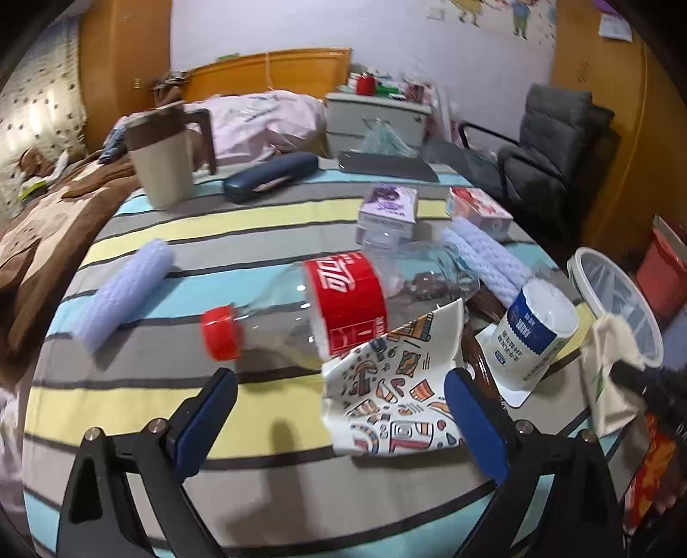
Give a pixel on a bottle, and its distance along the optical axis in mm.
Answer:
(326, 300), 119 mm

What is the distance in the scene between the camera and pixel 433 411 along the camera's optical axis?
11.0 cm

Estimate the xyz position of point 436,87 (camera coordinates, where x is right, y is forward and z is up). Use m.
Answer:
(0.433, 0.854, 0.940)

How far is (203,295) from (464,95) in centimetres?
145.0

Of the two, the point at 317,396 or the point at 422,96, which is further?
the point at 422,96

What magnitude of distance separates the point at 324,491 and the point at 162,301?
0.177 metres

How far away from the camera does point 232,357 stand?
0.129 meters

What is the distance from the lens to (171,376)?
0.450 feet

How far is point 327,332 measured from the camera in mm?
119

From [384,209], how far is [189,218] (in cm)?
21.6

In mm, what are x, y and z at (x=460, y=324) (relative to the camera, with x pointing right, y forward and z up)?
(64, 128, -15)

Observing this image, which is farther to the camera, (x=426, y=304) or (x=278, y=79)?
(x=278, y=79)

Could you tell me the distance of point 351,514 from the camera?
96 mm

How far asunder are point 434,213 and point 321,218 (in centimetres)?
13.8

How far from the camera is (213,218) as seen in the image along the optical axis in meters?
0.259

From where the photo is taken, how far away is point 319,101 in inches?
34.73

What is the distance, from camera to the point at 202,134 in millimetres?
241

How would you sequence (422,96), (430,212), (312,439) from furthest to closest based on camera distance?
(422,96), (430,212), (312,439)
